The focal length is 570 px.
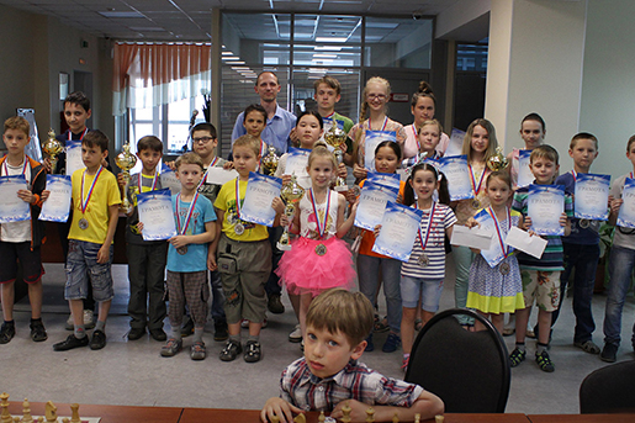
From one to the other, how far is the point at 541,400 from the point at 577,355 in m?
0.87

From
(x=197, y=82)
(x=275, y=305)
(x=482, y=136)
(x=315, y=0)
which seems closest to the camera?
(x=482, y=136)

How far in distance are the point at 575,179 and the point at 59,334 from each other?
3.63 meters

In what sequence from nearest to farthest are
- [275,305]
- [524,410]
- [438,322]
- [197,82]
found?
1. [438,322]
2. [524,410]
3. [275,305]
4. [197,82]

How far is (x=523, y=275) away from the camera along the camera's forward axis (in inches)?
142

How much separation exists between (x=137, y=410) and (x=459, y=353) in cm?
92

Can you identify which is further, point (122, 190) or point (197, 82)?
point (197, 82)

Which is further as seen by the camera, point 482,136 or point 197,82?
point 197,82

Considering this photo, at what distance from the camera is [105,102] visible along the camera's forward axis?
12.7 m

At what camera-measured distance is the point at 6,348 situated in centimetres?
366

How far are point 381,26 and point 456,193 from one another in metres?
6.47

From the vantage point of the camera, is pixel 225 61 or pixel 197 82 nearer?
pixel 225 61

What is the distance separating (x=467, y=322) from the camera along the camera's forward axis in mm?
1712

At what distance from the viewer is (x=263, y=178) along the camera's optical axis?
329cm

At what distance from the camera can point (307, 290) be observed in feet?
11.0

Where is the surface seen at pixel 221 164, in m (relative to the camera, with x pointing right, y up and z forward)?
(-0.63, 0.31, 3.76)

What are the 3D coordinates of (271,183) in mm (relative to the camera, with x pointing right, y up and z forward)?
(-264, 164, 3300)

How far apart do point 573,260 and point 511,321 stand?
86cm

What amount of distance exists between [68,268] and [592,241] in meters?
3.44

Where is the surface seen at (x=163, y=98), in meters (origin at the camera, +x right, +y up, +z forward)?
(-3.41, 2.51, 12.67)

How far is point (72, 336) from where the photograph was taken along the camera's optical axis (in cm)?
369

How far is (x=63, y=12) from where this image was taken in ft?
31.7

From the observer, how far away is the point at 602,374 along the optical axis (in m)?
1.53
